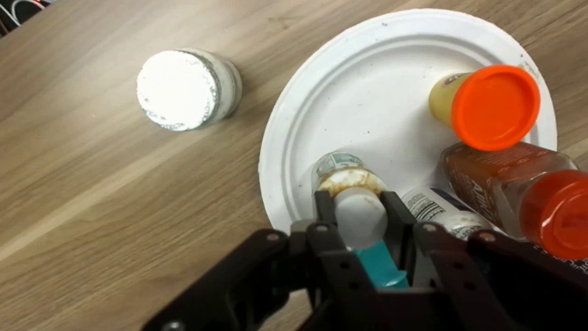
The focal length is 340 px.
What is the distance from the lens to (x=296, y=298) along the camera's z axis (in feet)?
0.968

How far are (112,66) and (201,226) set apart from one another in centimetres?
13.7

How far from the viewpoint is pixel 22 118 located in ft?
0.817

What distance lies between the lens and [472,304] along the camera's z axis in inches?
3.19

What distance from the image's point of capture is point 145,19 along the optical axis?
0.768 ft

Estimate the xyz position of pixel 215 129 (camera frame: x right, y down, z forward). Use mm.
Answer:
(-60, -29, 255)

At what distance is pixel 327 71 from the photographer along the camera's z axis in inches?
8.84

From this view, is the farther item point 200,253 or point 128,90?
point 200,253

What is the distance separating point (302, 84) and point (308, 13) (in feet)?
0.176

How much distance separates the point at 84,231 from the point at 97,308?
0.239 ft

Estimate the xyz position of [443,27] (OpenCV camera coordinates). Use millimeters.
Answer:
(96, -91, 220)

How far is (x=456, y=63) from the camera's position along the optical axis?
239 millimetres

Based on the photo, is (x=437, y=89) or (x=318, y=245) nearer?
(x=318, y=245)

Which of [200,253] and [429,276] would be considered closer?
[429,276]

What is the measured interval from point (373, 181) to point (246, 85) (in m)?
0.125

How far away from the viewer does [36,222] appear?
270 millimetres

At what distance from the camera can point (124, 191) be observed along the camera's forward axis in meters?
0.266
